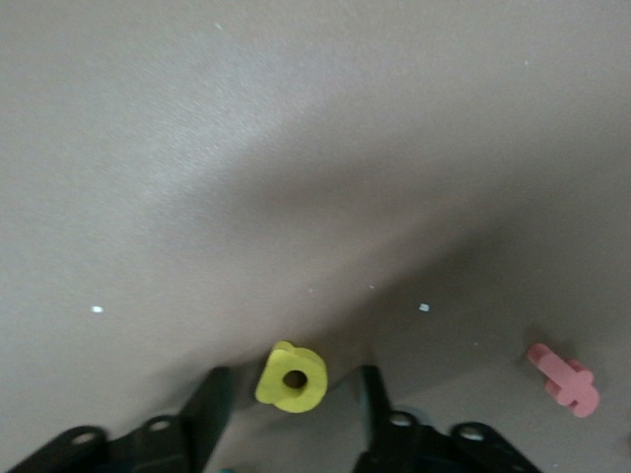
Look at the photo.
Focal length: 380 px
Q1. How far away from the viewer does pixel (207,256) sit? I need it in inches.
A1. It's about 5.6 inches away.

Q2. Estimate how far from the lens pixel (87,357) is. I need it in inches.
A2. About 5.8 inches.

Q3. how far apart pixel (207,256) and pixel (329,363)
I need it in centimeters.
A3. Best guess: 6.3 centimeters.

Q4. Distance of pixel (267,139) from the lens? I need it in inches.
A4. 5.3 inches.

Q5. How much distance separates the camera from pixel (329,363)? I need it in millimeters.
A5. I'd say 150 millimeters.

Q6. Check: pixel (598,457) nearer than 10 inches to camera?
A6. Yes.

